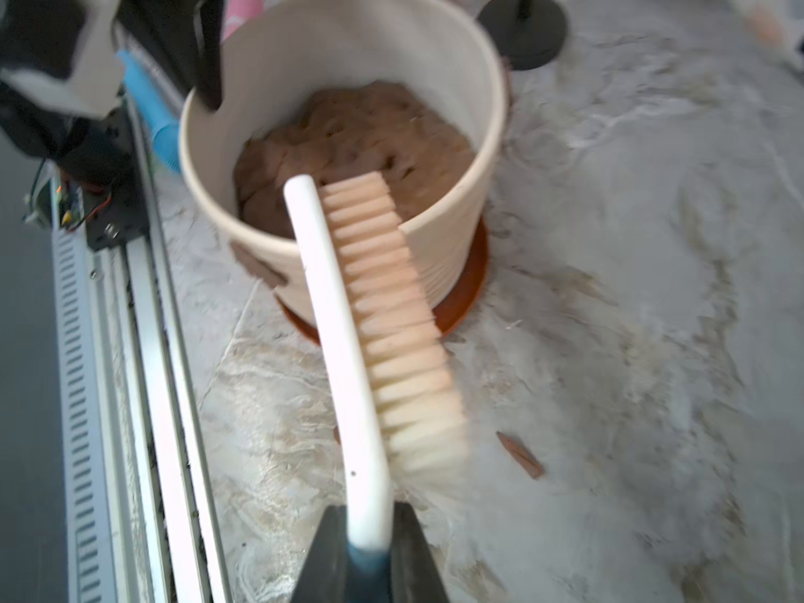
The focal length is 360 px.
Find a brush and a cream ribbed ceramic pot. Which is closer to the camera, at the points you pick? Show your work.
Brush: at (357, 229), depth ≈ 11.1 cm
Cream ribbed ceramic pot: at (318, 43), depth ≈ 26.7 cm
Compare the depths: 11.1 < 26.7
Answer: brush
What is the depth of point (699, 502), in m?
0.274
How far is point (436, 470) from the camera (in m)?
0.079
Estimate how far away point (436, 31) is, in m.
0.243
